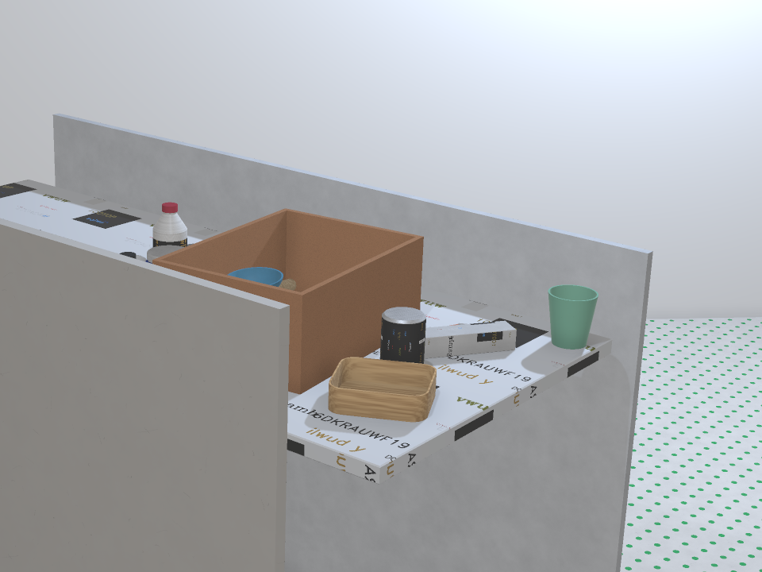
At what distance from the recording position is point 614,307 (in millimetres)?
2762

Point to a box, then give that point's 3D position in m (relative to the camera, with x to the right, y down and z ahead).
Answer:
[469,339], at (0.154, 0.093, 2.562)

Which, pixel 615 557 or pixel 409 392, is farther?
pixel 615 557

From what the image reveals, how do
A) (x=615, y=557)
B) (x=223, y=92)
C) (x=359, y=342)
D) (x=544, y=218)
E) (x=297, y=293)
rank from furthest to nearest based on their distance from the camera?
(x=544, y=218), (x=223, y=92), (x=615, y=557), (x=359, y=342), (x=297, y=293)

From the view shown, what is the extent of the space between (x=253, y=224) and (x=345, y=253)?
0.596ft

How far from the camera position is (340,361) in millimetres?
2398

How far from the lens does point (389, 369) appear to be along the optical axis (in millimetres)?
2415

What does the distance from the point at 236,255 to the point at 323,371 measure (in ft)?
1.136

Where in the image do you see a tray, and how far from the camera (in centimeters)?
(382, 389), 240.0 centimeters

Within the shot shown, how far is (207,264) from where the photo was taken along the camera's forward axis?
2584mm

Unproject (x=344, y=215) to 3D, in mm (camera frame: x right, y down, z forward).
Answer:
(-78, -149, 3110)

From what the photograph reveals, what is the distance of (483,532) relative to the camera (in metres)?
3.085

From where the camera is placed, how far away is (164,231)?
280.4cm

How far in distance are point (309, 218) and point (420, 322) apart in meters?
0.436

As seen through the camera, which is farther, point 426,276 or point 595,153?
point 595,153

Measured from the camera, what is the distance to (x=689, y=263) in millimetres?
5220

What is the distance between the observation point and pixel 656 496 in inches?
154.92

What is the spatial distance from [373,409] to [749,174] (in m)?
3.189

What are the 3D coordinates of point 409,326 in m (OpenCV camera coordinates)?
(0.046, 0.067, 2.403)
